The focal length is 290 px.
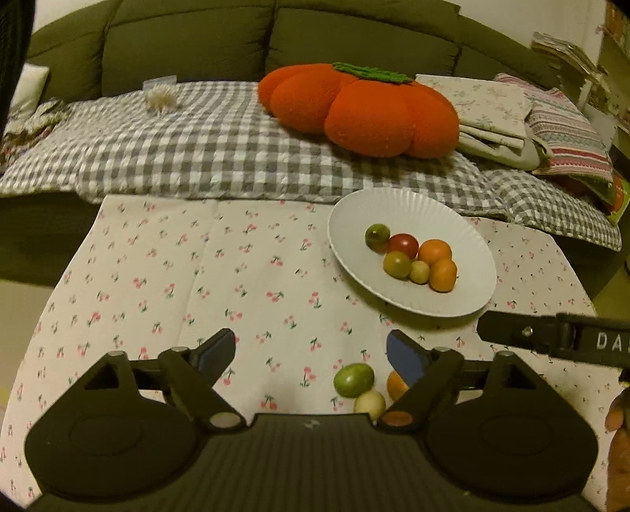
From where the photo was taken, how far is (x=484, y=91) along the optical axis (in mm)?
548

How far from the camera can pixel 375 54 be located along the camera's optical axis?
0.69 metres

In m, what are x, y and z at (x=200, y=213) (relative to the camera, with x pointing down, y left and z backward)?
(-0.068, 0.148, -0.369)

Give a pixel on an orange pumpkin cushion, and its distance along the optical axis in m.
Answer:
(354, 110), 0.354 m

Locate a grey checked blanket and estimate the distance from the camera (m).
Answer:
[176,146], 0.374 m

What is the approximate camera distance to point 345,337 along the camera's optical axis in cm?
26.7

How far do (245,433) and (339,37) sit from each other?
0.94m

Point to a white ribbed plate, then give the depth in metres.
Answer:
(354, 221), 0.351 metres

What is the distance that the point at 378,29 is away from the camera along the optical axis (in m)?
0.65

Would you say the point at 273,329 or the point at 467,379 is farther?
the point at 273,329

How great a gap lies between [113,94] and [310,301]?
37.62 inches

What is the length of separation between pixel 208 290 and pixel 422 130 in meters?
0.36

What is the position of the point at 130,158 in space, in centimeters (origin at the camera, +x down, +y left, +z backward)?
(-15.9, 27.2, -36.0)

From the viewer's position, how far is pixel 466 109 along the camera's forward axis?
544mm

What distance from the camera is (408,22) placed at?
2.052 ft

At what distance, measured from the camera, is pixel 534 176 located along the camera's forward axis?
0.54 metres

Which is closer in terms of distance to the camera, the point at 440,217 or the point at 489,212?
the point at 440,217

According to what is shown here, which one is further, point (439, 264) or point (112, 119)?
point (112, 119)

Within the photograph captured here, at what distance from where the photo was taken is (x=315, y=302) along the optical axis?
29.0cm

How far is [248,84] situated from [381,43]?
412 mm
